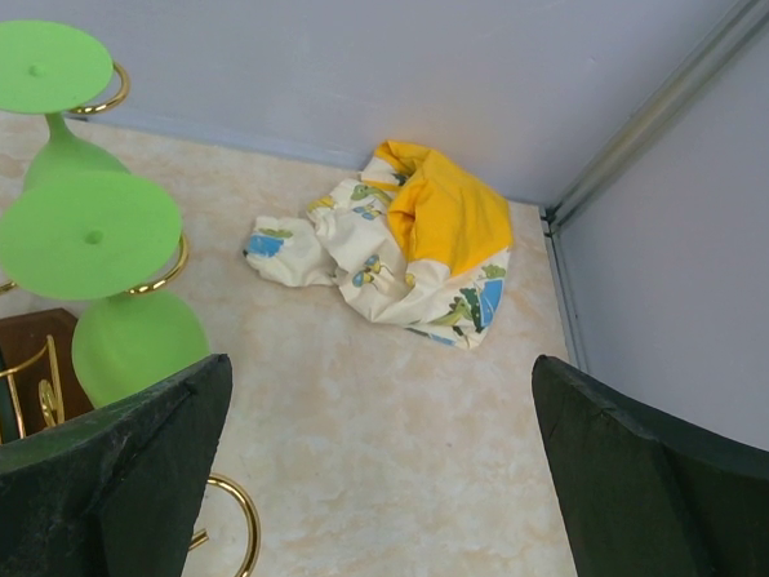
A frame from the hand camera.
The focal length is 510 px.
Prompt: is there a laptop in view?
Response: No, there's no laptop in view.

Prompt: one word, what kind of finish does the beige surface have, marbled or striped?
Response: Marbled

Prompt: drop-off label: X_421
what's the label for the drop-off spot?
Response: X_421

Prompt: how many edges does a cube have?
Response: 12 edges

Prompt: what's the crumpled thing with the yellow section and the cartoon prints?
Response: a piece of cloth

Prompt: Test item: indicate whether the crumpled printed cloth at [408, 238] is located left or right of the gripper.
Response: right

